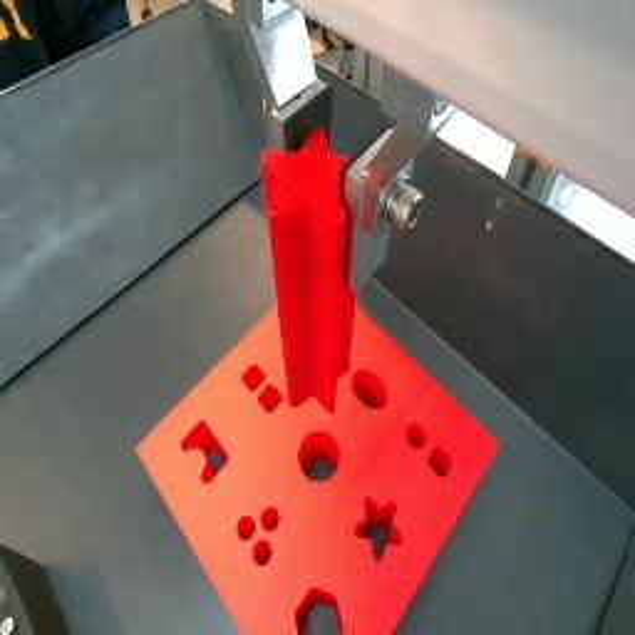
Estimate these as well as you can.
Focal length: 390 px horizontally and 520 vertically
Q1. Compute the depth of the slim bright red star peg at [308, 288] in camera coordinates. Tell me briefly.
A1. 5.5 inches.

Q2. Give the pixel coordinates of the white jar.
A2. I can't tell, because I don't see any white jar.

